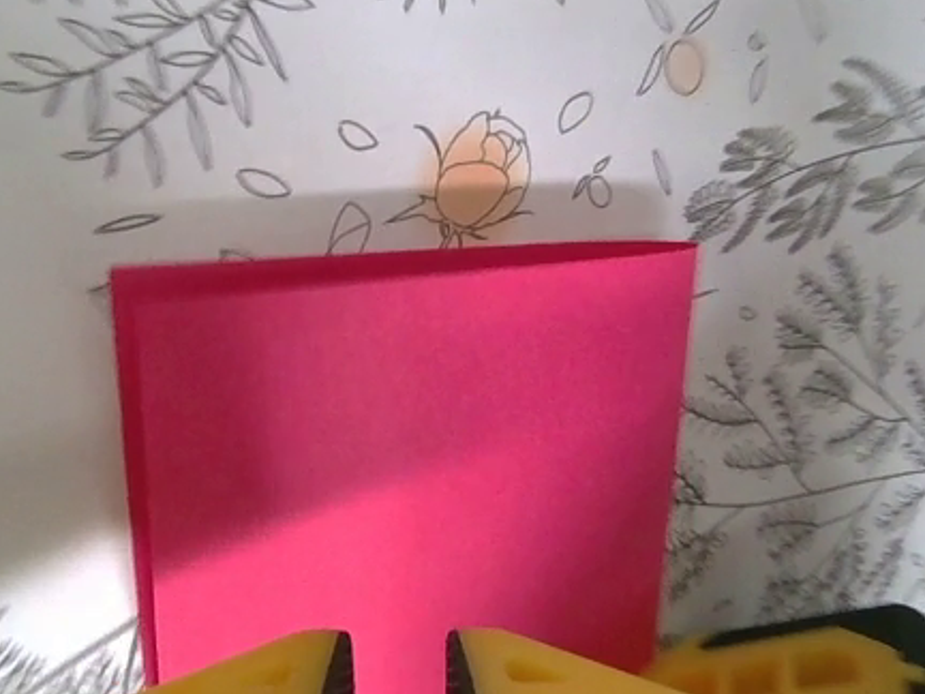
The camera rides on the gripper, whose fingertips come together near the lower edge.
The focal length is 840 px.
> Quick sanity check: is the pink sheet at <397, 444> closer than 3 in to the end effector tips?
yep
